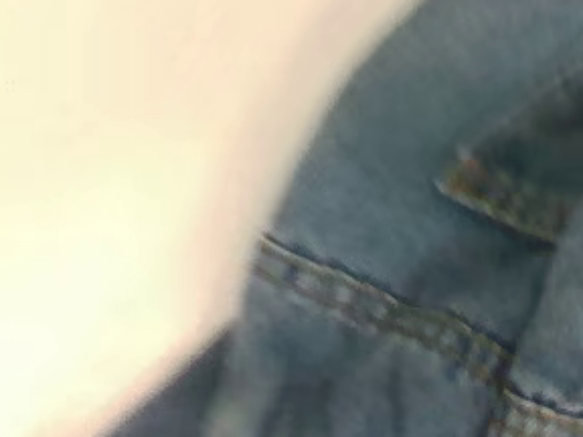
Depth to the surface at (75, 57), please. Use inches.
13.5in
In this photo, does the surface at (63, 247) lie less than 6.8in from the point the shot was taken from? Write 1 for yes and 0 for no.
0
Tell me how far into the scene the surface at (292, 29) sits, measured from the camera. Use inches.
13.0in
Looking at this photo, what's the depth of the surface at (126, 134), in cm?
33.7cm
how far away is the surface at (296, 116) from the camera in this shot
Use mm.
328mm
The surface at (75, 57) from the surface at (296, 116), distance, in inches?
2.5in
